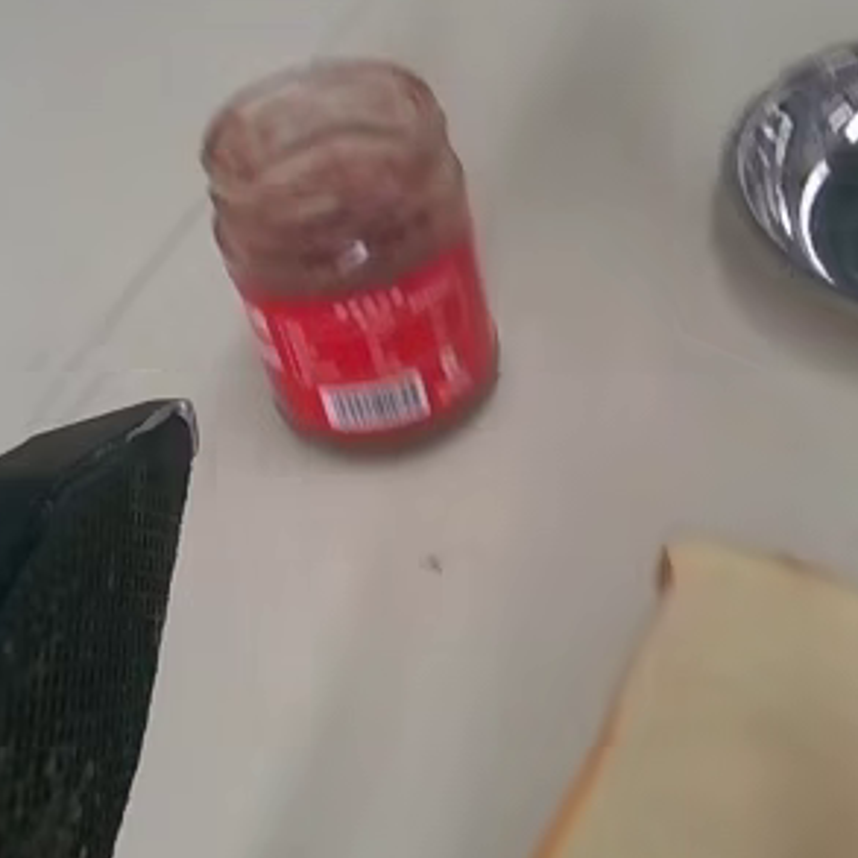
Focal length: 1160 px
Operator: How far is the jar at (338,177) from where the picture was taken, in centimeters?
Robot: Approx. 23.4 cm.
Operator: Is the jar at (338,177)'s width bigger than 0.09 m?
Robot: No.
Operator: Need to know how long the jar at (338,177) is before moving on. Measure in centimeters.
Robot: Approx. 8.5 cm.
